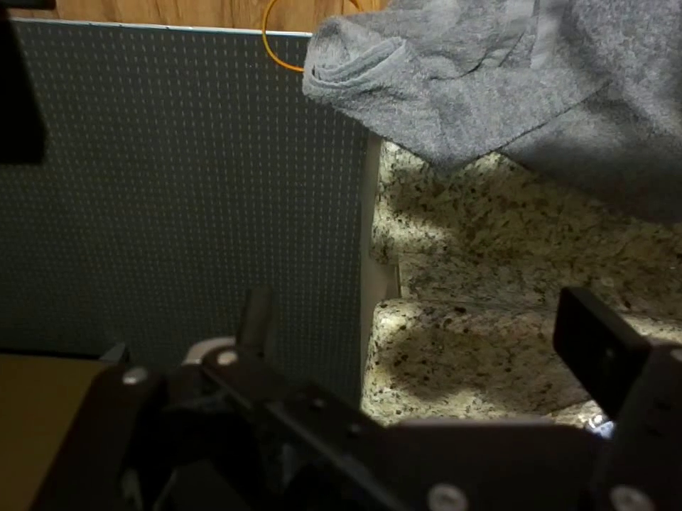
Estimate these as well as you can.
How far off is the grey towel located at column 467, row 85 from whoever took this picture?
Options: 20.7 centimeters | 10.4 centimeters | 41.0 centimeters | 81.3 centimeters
41.0 centimeters
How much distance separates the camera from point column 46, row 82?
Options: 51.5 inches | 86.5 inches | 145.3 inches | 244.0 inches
51.5 inches
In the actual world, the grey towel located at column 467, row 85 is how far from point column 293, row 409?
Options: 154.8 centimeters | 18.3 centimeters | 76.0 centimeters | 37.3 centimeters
37.3 centimeters
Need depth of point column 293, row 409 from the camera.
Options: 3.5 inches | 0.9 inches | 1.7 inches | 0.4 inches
3.5 inches
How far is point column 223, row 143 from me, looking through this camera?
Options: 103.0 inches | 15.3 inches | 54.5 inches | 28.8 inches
54.5 inches
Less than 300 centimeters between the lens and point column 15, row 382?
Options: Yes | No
Yes
